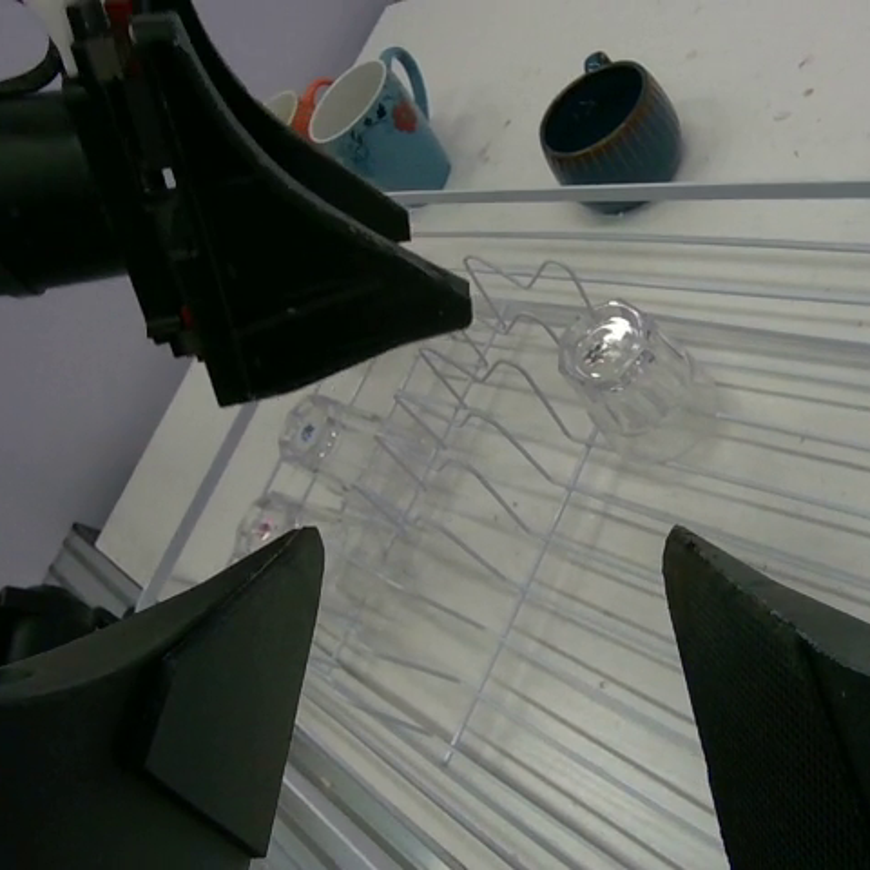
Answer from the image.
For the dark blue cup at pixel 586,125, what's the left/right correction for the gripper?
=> 0.063 m to the right
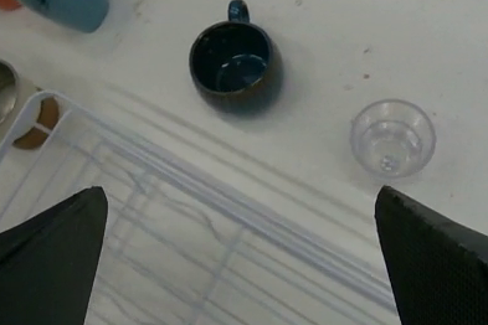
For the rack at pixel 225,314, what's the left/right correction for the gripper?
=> 0.013 m to the left
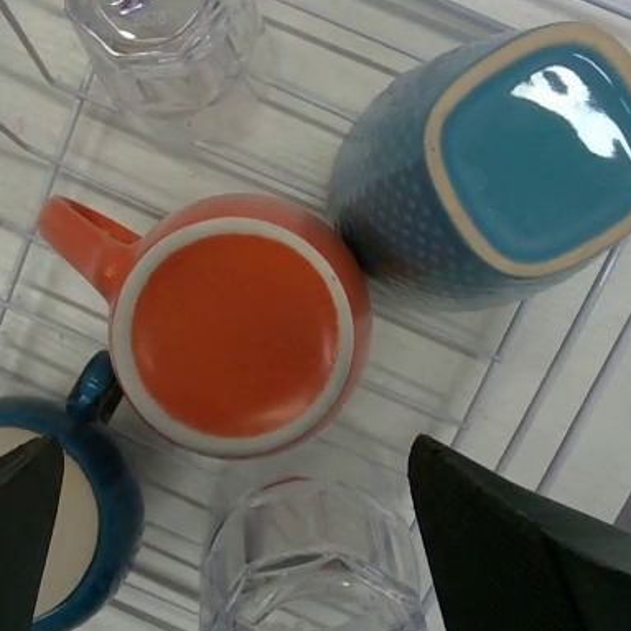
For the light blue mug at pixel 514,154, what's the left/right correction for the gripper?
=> 0.061 m to the right
